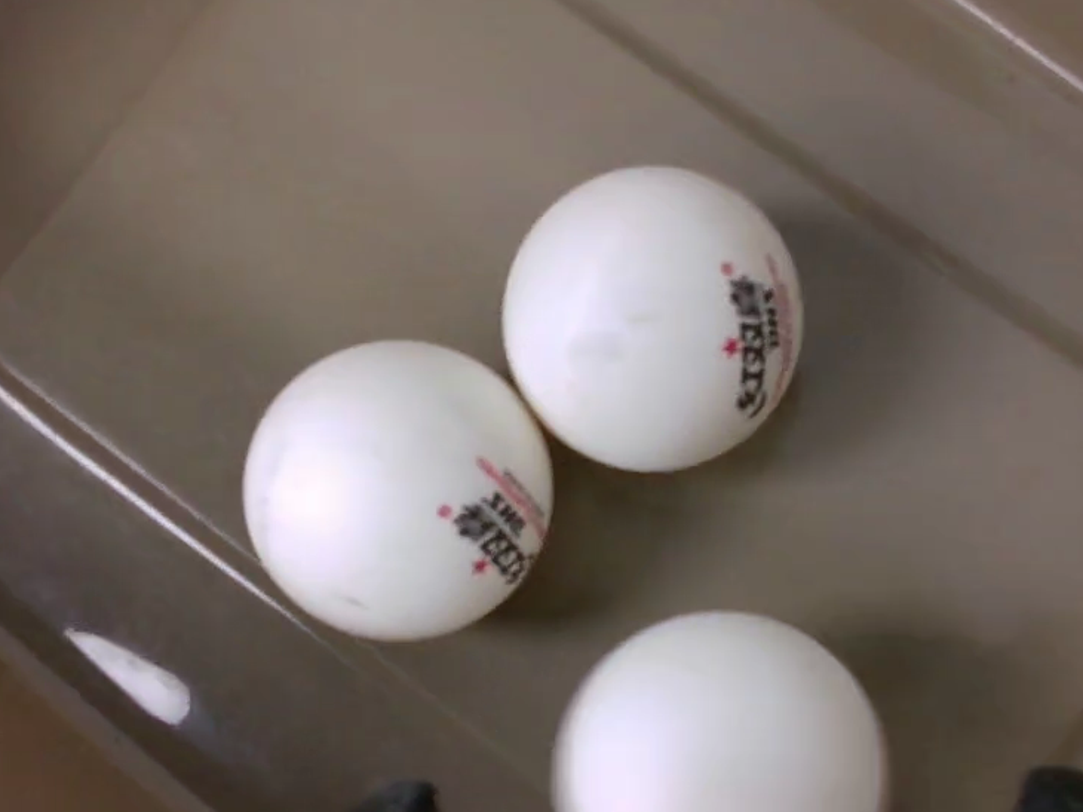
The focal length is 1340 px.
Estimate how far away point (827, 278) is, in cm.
20.0
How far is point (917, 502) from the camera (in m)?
0.19
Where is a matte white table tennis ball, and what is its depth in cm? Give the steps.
Position in the image: (653, 288)
Edges: (652, 168), (652, 471)
Span in pixels = 471 - 168 = 303 px
Physical span ≈ 3.9 cm
Depth = focal length · physical span / span in pixels = 1340 · 3.9 / 303 = 17.2 cm
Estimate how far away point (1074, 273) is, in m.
0.20
